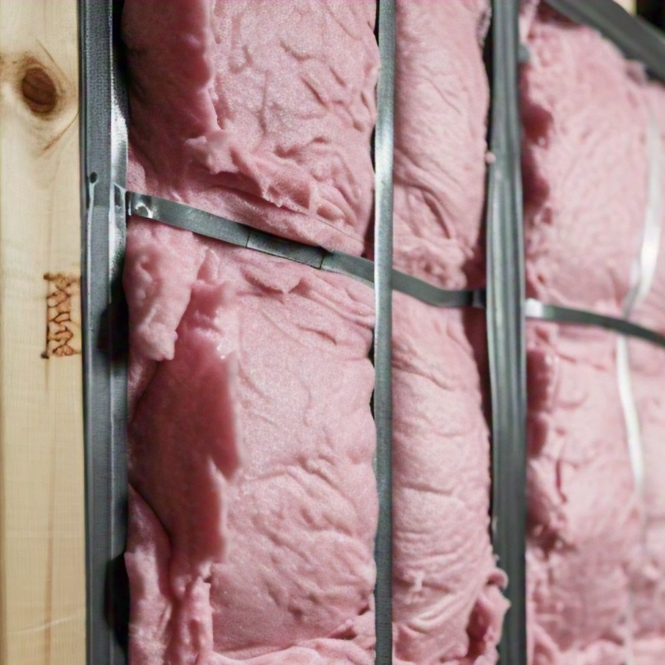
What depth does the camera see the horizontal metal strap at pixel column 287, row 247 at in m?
about 1.29 m

